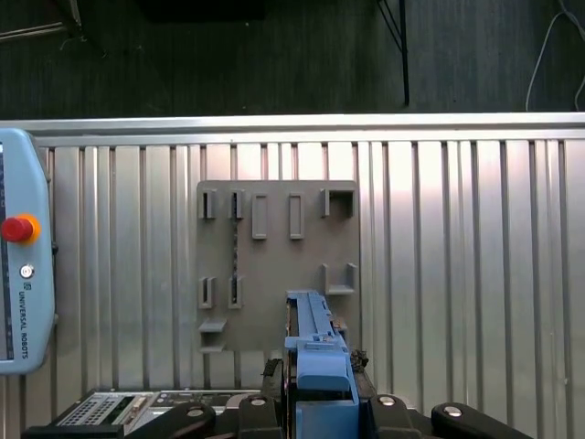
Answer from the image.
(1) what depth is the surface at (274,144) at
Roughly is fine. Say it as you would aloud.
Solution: forty-seven centimetres
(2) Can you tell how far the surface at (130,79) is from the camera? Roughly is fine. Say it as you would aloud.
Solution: one hundred twenty-eight centimetres
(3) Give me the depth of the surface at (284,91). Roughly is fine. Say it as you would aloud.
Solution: one hundred twenty-nine centimetres
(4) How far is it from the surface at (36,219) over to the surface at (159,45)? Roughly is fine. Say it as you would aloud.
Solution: one hundred nine centimetres
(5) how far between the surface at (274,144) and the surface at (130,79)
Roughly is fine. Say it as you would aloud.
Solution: one hundred six centimetres
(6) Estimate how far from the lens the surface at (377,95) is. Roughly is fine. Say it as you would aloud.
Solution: one hundred twenty-nine centimetres
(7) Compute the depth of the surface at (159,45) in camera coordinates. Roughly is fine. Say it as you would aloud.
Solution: one hundred twenty-eight centimetres
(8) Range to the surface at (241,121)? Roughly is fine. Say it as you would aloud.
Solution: forty-seven centimetres
